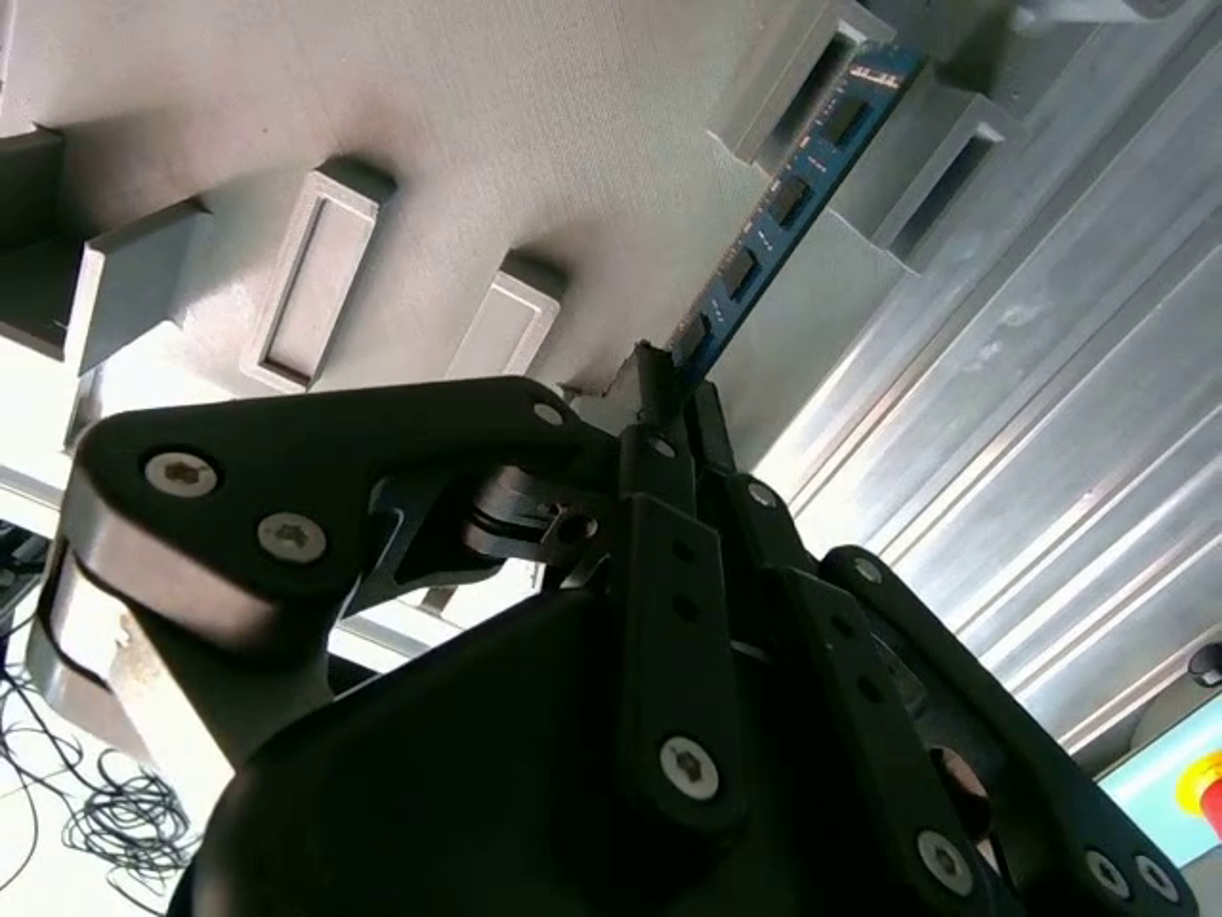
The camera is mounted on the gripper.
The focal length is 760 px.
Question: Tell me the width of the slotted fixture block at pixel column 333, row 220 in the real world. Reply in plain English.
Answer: The slotted fixture block at pixel column 333, row 220: about 0.7 inches.

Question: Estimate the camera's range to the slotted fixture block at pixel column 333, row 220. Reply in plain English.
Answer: Roughly 7.0 inches from the viewpoint.

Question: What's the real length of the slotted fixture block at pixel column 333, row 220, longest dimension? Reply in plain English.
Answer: 2.4 inches end to end.

